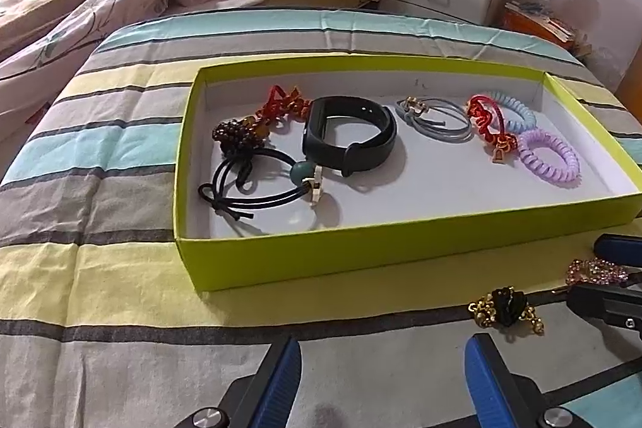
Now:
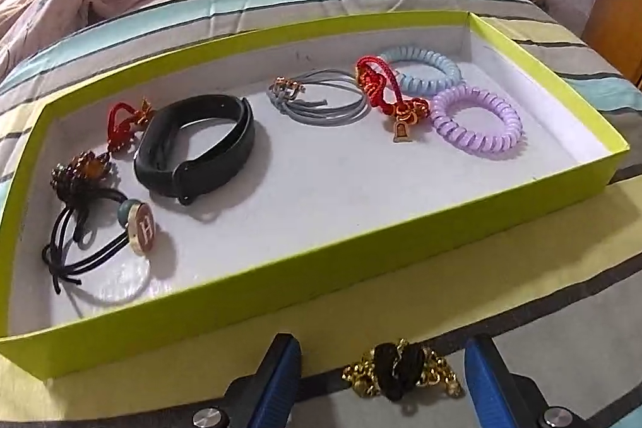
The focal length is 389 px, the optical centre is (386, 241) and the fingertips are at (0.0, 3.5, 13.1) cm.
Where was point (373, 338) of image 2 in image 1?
[486, 289]
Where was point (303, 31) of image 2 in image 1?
[421, 64]
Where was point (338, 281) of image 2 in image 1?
[467, 246]
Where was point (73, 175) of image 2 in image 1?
[247, 132]
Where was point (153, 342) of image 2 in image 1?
[318, 270]
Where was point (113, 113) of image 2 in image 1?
[272, 92]
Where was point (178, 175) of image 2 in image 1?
[349, 152]
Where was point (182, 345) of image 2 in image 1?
[340, 276]
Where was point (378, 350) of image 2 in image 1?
[494, 293]
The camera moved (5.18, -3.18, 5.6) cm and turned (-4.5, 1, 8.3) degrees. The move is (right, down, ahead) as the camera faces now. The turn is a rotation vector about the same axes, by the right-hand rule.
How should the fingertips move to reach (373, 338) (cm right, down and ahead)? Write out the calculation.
In image 1: (486, 289)
Lens distortion: small
Without the rotation = (486, 289) rotated by (4.5, -1, -8.3) degrees = (482, 244)
Shift in x = 482 - 373 = 109 px
Pixels from centre = 482 - 386 = 96 px
Depth = (focal length * move right - pixels from centre * move ahead) / shift = (389 * 5.18 - 96 * 5.6) / 109 = (2015.02 - 537.6) / 109 = 1477.42 / 109 = 13.6 cm
Right of the camera = (x - centre x) * depth / focal length = (373 - 386) * 13.6 / 389 = -0.5 cm
Down from the camera = (y - centre y) * depth / focal length = (338 - 241) * 13.6 / 389 = 3.4 cm
From the fingertips = (right, down, depth) - fingertips = (-0.5, 3.4, 13.6) - (0.0, 3.5, 13.1) = (-0.5, -0.1, 0.5) cm
Between the fingers? maybe
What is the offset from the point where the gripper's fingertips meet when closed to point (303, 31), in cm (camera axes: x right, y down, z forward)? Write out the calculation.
In image 1: (421, 64)
Lens distortion: too large to triangulate
Depth ≈ 20.0 cm
Right of the camera ≈ -4.9 cm
Down from the camera ≈ -12.3 cm
From the fingertips = (right, down, depth) - fingertips = (-4.9, -12.3, 20.0) - (0.0, 3.5, 13.1) = (-4.9, -15.8, 6.9) cm
Between the fingers? no
